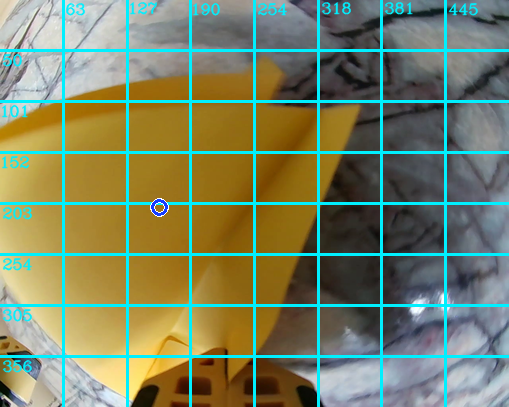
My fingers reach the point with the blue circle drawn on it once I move 0.02 metres left, 0.05 metres up and 0.01 metres forward.
